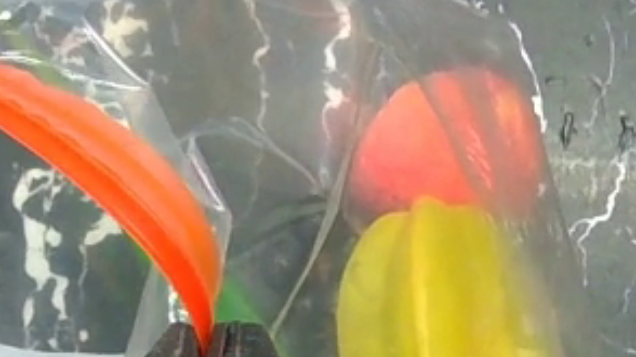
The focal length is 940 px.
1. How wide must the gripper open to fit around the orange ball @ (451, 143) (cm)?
6.9cm
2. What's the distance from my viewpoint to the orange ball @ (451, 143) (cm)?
34.7cm
